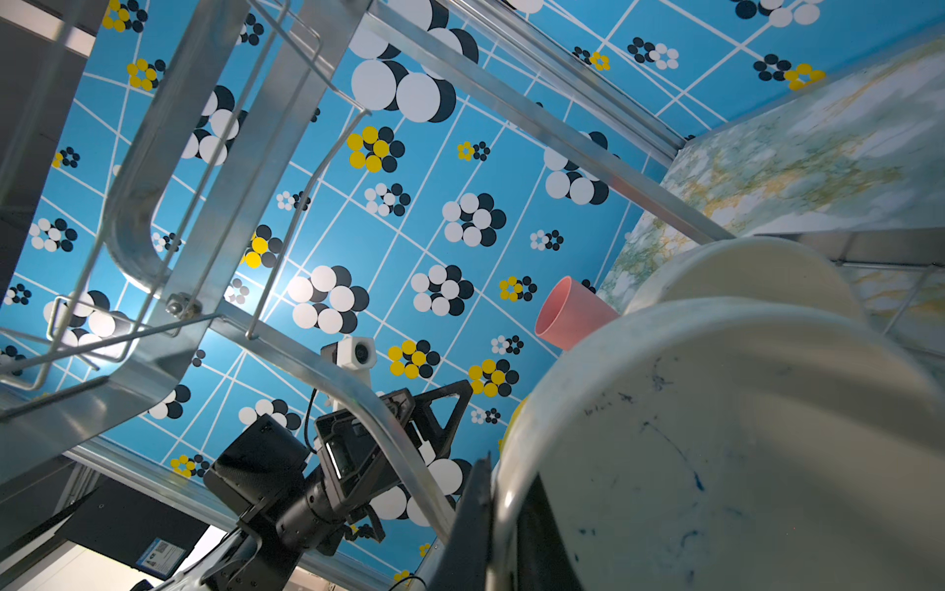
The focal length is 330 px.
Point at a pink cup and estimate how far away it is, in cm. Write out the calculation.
Position in the image: (576, 312)
Edges: (553, 344), (593, 293)
Size in pixels = √((593 - 553)² + (344 - 293)²) = 65 px
Physical size ≈ 7.2 cm
Distance from the camera = focal length × physical size / size in pixels = 330 × 7.2 / 65 = 36.6 cm
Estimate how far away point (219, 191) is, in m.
0.179
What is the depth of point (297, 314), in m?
0.655
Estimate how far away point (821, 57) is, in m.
0.341
